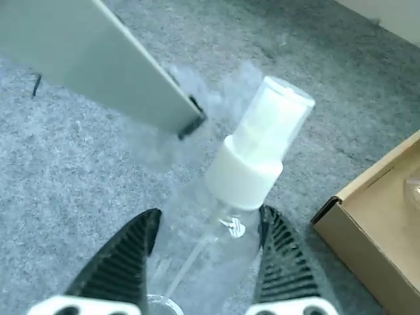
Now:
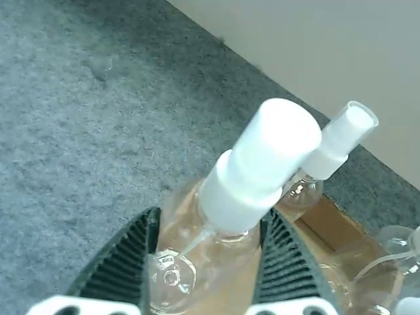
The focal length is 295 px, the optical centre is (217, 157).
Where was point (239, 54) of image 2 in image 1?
[396, 34]
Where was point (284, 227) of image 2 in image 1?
on the gripper
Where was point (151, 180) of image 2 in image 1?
[325, 142]
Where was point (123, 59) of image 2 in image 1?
[287, 40]
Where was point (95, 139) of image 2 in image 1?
hidden
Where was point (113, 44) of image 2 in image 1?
[276, 28]
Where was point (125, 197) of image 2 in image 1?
[303, 154]
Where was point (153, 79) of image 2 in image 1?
[315, 57]
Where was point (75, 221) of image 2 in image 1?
hidden
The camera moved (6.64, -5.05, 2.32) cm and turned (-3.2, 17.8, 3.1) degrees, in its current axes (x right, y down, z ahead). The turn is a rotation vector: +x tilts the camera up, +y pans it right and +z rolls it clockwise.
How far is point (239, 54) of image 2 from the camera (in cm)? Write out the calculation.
Match in image 1: (396, 34)
Lens distortion: small
Corrected for the turn = (396, 34) rotated by (3.2, -17.8, -3.1) degrees = (284, 24)
Disparity in x = 284 − 239 = 45 px
Pixels from centre = 284 − 217 = 67 px
Depth = (focal length × move right − pixels from centre × move ahead) ÷ disparity = (295 × 6.64 − 67 × 2.32) ÷ 45 = (1958.8 − 155.44) ÷ 45 = 1803.36 ÷ 45 = 40.1 cm
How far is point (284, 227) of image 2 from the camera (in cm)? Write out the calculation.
Match in image 1: it moves with the camera, so can't triangulate
Depth ≈ 10.9 cm
